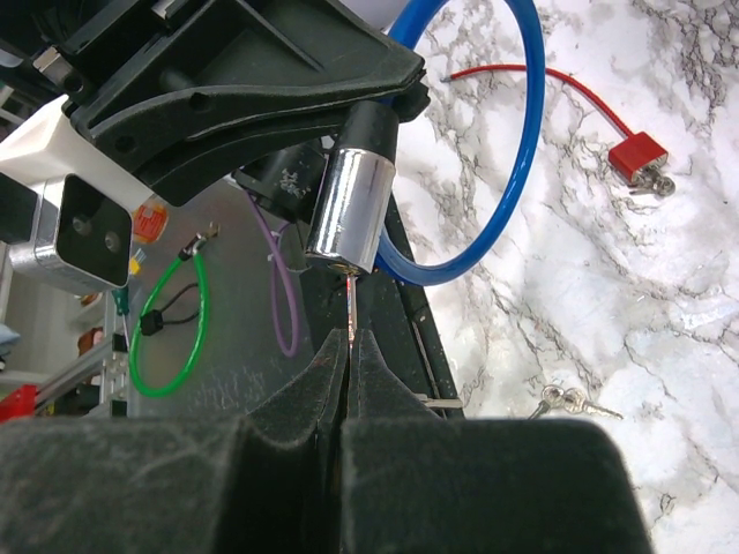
estimated depth of the surface at <431, 119>	53.6 cm.
the surface at <487, 25> vs the surface at <572, 458> closest	The surface at <572, 458>.
more distant of the surface at <97, 504> / the surface at <687, 517>	The surface at <687, 517>.
the surface at <512, 73> observed depth	49.0 cm.
the surface at <23, 230> z distance from camera	17.3 cm.
